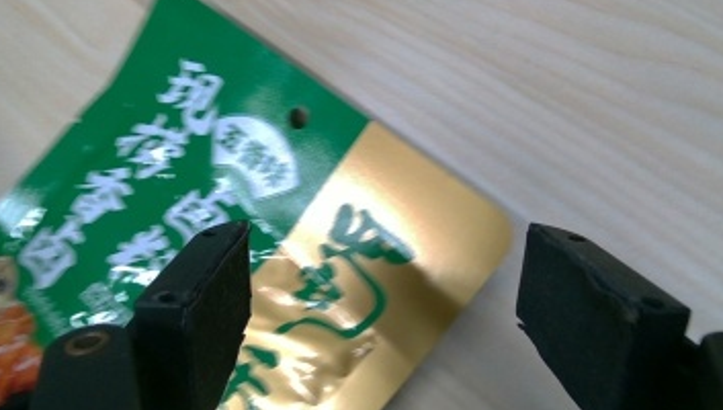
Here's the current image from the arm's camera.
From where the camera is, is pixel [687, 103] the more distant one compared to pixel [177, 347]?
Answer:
Yes
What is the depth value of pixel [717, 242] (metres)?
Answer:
0.15
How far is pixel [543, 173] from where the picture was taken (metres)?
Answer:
0.16
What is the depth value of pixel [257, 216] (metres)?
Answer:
0.16
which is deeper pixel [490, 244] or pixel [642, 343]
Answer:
pixel [490, 244]
